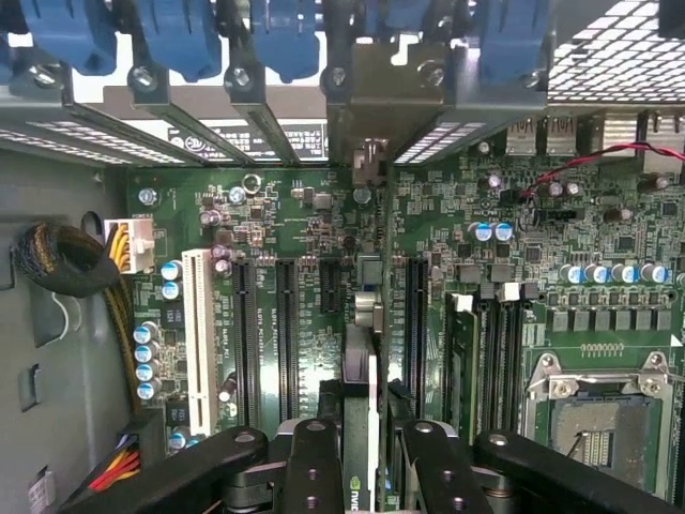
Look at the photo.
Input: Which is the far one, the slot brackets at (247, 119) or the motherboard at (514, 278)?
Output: I think the motherboard.
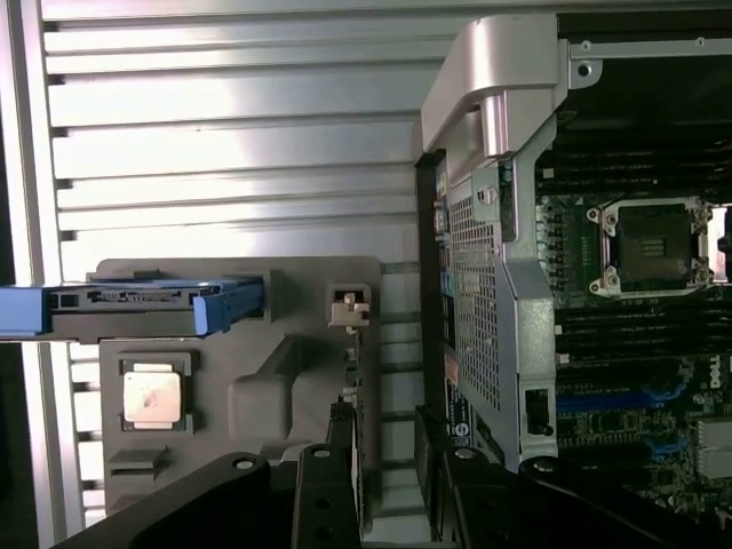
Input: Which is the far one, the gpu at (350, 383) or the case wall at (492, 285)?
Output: I think the gpu.
